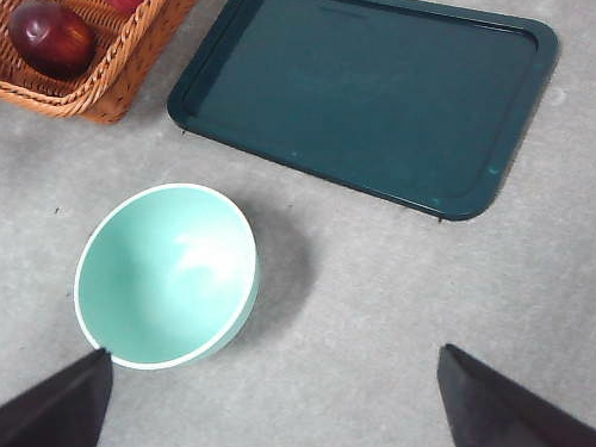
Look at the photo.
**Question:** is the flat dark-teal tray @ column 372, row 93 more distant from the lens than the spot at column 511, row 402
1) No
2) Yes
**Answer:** 2) Yes

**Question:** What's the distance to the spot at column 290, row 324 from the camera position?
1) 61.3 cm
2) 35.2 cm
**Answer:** 2) 35.2 cm

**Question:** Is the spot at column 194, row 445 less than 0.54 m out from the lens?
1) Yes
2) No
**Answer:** 1) Yes

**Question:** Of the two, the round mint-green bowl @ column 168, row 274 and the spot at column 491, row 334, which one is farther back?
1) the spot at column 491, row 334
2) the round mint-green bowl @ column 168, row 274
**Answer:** 2) the round mint-green bowl @ column 168, row 274

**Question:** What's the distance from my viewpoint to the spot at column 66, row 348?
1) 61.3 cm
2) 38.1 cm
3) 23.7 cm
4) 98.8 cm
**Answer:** 2) 38.1 cm

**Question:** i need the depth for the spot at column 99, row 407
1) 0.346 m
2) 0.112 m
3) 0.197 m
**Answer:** 2) 0.112 m

